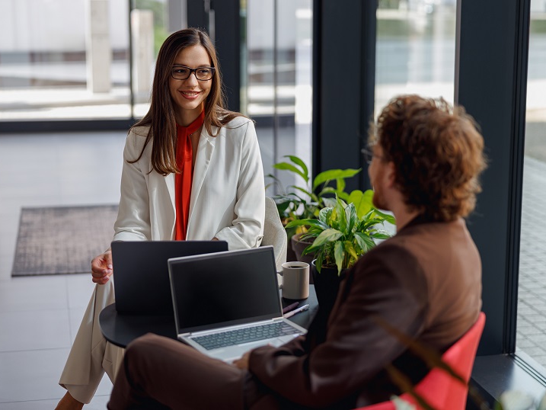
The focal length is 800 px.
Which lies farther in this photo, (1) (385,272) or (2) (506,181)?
(2) (506,181)

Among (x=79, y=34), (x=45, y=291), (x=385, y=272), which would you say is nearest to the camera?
(x=385, y=272)

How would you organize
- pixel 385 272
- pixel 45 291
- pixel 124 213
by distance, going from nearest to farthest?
pixel 385 272, pixel 124 213, pixel 45 291

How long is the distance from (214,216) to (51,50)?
977 centimetres

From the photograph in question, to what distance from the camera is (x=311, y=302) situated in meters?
2.45

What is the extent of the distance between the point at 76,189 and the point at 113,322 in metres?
5.79

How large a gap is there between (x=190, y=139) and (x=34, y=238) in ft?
11.2

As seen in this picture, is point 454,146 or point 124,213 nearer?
point 454,146

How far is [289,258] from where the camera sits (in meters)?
4.17

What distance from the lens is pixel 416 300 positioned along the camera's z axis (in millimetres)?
1613

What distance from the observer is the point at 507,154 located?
9.57 ft

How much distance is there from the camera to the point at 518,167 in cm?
295

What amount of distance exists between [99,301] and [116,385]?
0.84m

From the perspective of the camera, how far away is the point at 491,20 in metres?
2.82

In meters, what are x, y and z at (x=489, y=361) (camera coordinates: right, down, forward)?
(0.85, 0.61, 3.12)

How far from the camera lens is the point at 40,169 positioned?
28.9 ft

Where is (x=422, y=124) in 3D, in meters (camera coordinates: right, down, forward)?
(0.32, -0.17, 1.70)

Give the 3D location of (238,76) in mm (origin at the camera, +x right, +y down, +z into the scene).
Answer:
(-304, -1139, 7107)

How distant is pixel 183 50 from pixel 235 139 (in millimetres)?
366

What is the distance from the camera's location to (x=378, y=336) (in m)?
1.62

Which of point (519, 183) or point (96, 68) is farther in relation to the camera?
point (96, 68)

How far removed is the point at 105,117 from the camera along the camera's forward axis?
39.0 feet

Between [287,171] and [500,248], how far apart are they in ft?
9.54
